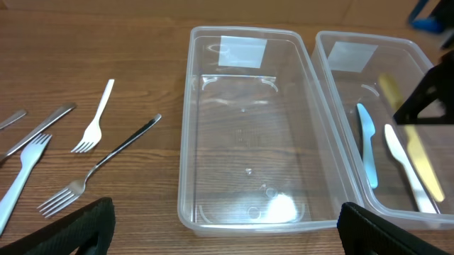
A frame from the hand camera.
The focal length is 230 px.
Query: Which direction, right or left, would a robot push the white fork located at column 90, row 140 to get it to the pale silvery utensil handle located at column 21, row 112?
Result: left
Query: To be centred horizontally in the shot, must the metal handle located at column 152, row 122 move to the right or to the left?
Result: right
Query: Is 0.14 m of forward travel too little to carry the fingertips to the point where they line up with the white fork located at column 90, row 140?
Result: yep
